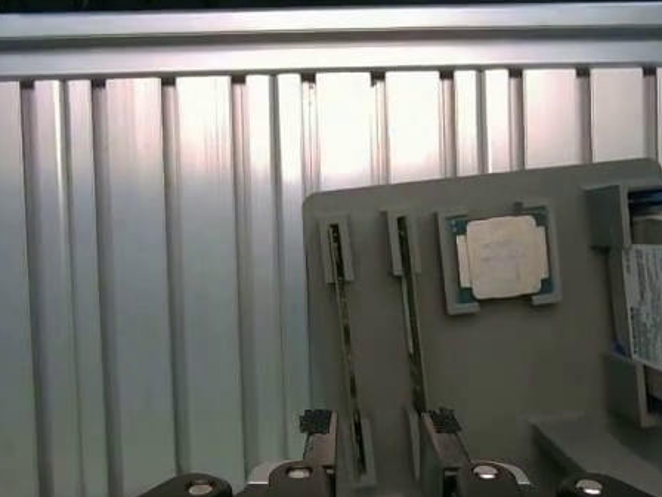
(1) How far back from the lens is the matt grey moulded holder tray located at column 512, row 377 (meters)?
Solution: 0.323 m
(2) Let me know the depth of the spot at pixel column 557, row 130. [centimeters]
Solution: 33.0 cm
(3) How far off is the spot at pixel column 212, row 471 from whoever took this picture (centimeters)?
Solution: 33.2 cm
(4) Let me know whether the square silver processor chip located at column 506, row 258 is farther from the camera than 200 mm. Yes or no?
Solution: yes
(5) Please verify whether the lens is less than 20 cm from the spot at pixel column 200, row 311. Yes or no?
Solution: no
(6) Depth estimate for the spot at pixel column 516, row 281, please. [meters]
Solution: 0.310 m
